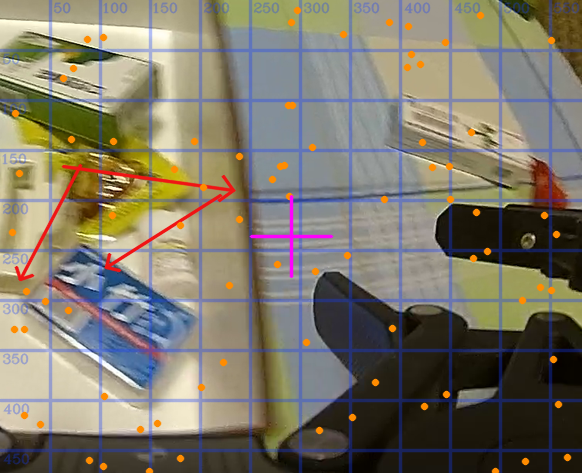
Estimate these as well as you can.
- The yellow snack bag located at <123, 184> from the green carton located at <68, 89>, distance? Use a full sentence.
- The 3D distance between the yellow snack bag located at <123, 184> and the green carton located at <68, 89> comes to 3 inches.
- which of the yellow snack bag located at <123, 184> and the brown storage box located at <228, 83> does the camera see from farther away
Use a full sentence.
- Measured from the camera, the farther of the yellow snack bag located at <123, 184> and the brown storage box located at <228, 83> is the yellow snack bag.
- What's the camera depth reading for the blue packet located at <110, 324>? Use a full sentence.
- Relative to the camera, the blue packet located at <110, 324> sits at a depth of 11 inches.
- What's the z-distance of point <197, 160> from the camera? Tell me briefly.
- Point <197, 160> is at a depth of 13 inches.
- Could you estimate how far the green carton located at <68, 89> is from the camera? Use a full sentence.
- The green carton located at <68, 89> has a depth from the camera of 12 inches.
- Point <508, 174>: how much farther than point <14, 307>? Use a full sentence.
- Point <508, 174> is farther from the camera than point <14, 307> by 7 inches.
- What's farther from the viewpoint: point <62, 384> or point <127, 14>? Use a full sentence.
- Of the pair point <62, 384> and point <127, 14>, the one farther out is point <127, 14>.
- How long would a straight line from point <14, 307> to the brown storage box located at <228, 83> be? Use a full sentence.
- Between point <14, 307> and the brown storage box located at <228, 83>, the distance is 7 inches.
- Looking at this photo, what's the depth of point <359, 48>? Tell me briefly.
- The z-distance from the camera to point <359, 48> is 20 inches.
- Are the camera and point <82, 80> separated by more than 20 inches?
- no
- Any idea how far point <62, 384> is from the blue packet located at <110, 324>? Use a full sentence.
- Point <62, 384> and the blue packet located at <110, 324> are 2 inches apart.
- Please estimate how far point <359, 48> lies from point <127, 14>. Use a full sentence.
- In the real scene, point <359, 48> and point <127, 14> are separated by 8 inches, point to point.
